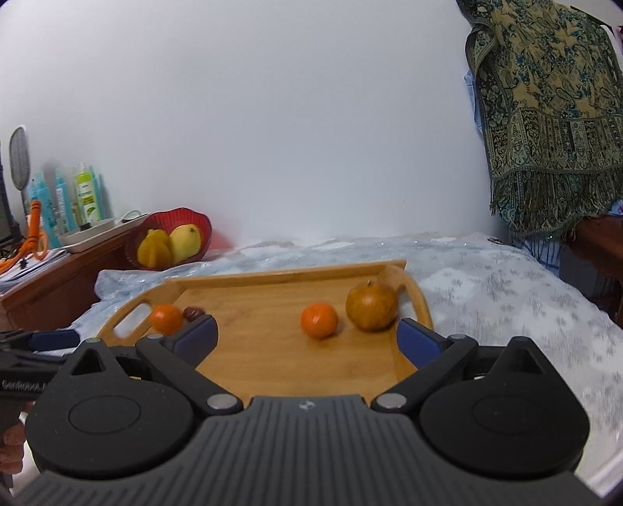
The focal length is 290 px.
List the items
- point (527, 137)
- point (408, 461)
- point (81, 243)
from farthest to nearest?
point (81, 243) → point (527, 137) → point (408, 461)

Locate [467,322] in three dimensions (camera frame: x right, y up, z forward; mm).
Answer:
(169, -79, 269)

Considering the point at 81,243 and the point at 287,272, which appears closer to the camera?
the point at 287,272

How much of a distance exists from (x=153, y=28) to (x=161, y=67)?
16.1 centimetres

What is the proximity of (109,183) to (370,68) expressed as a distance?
0.844 m

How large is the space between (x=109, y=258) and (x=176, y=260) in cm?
18.4

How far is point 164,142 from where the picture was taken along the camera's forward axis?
0.705 meters

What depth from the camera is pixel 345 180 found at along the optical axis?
68.5 cm

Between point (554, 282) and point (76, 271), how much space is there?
857mm

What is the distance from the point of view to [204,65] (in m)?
0.622

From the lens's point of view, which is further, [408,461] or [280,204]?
[280,204]

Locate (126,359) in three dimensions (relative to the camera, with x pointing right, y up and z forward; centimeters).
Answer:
(-5.8, -3.5, 7.4)

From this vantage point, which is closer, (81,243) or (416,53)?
(81,243)

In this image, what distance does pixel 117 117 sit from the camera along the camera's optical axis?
691 millimetres

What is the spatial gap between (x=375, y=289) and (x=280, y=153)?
51.1 cm

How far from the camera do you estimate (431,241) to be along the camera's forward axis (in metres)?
0.544

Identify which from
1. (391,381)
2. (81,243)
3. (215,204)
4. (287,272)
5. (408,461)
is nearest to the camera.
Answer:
(408,461)

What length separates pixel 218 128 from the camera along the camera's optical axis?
2.226ft

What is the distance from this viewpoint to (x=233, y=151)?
69.5 centimetres

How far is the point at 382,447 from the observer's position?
0.043 m

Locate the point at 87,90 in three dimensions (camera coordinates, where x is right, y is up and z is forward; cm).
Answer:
(-76.8, 54.9, 66.5)

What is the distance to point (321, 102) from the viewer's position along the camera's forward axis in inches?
24.78

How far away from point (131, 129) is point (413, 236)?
84.7 centimetres
